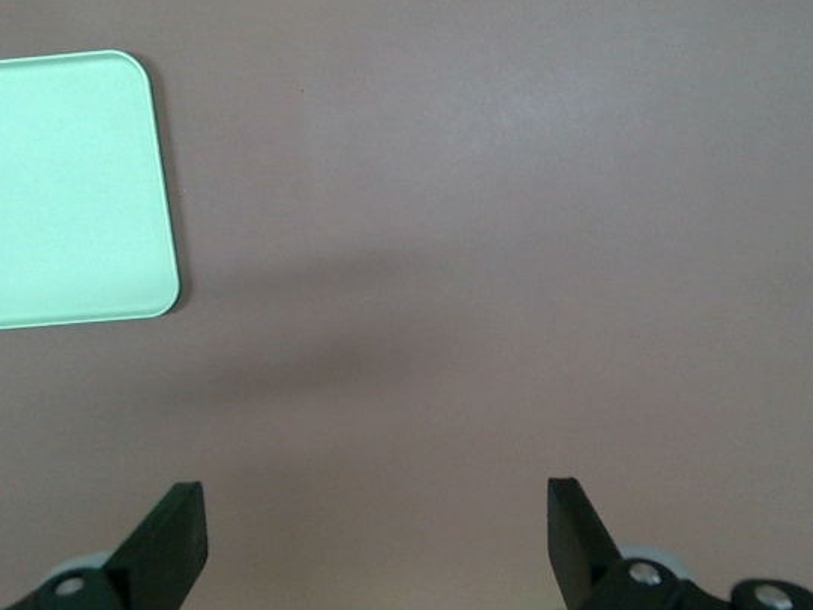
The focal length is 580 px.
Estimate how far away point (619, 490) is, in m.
0.63
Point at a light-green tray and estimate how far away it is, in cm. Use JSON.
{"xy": [53, 227], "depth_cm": 59.3}
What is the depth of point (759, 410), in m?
0.61
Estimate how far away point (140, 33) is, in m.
0.56
